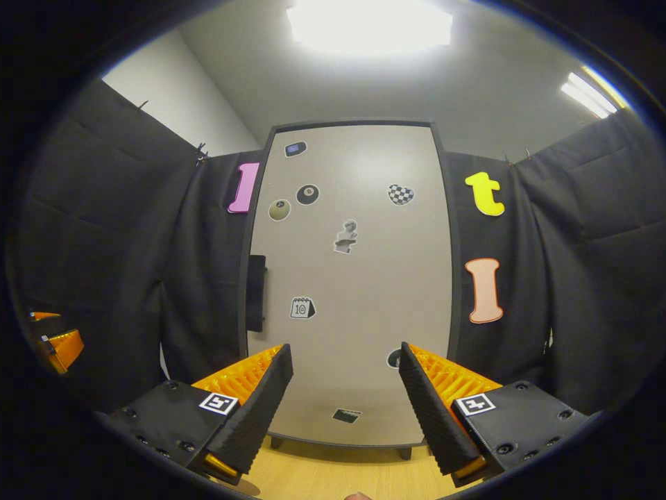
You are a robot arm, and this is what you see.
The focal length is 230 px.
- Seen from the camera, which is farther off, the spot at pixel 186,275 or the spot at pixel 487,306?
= spot at pixel 186,275
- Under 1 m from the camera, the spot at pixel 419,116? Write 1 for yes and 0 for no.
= 0
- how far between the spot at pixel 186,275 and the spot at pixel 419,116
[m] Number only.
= 2.900
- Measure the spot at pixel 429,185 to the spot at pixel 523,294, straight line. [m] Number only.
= 0.773
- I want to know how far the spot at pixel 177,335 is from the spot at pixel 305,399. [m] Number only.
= 0.936
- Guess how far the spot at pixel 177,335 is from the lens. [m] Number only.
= 0.856
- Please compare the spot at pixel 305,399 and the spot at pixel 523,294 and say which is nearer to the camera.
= spot at pixel 305,399
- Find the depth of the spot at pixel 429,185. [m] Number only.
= 0.360
